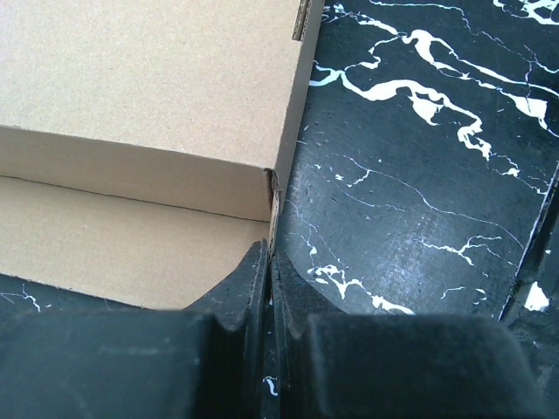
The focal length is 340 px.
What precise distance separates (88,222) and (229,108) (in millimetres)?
111

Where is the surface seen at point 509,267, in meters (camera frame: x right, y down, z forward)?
(0.122, 0.029, 0.175)

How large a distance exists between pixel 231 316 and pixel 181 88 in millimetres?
102

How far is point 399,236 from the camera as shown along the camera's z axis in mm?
182

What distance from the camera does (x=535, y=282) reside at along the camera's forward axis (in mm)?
174

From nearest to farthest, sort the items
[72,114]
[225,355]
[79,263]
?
[225,355] → [72,114] → [79,263]

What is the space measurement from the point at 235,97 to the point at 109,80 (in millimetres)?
55

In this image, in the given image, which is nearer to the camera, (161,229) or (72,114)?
(72,114)

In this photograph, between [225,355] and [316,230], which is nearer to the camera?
[225,355]

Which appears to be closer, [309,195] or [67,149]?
[67,149]

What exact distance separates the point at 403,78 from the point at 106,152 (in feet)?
0.572

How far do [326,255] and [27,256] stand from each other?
162 millimetres

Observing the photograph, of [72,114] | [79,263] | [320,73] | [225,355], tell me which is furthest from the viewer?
[320,73]

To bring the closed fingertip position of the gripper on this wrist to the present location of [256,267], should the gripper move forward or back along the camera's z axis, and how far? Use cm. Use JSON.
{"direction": "back", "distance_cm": 3.4}

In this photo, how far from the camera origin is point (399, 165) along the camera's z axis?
19.3cm

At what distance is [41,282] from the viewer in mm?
181

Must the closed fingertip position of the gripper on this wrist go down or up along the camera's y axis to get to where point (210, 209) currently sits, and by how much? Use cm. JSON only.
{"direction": "up", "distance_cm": 2.0}

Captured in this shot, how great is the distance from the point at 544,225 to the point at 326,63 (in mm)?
155

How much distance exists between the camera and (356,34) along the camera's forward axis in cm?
22.1

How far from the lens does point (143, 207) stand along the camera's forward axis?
0.191m

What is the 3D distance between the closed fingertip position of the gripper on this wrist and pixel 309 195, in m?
0.055

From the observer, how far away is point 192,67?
142 mm

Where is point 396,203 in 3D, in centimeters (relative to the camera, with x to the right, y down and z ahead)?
(6.8, -0.4, 18.7)

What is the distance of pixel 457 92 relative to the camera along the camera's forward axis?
20.6cm

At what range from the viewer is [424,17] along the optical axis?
0.223 meters

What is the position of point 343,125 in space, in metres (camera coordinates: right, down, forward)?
(0.042, -0.051, 0.202)

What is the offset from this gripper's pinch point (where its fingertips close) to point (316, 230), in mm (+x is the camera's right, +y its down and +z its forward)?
(25, -9, 36)
